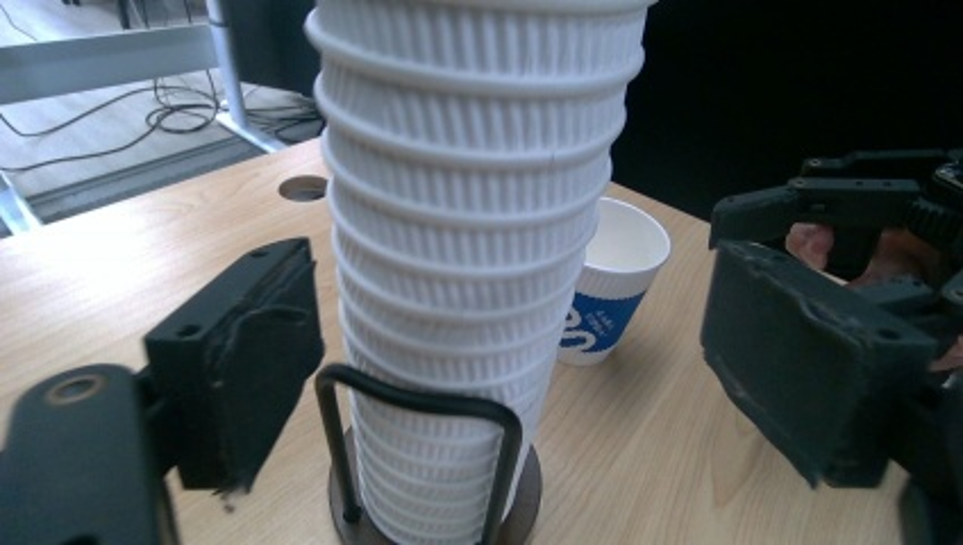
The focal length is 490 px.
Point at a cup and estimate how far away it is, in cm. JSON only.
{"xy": [627, 253], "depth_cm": 31.6}
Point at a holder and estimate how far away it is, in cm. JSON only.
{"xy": [425, 398], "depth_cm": 14.5}
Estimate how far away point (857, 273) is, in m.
0.239
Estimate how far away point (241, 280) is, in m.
0.081
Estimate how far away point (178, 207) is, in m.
0.421
